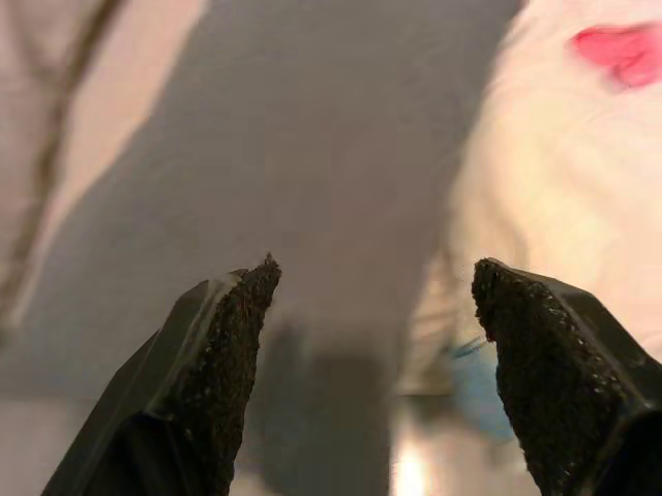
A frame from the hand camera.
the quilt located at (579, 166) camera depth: 11.0 inches.
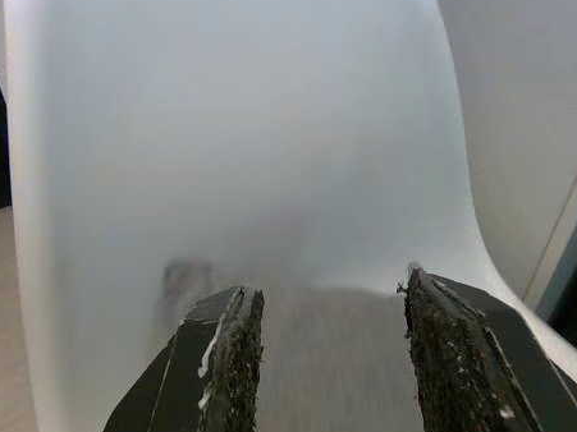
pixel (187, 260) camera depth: 13.4 inches.
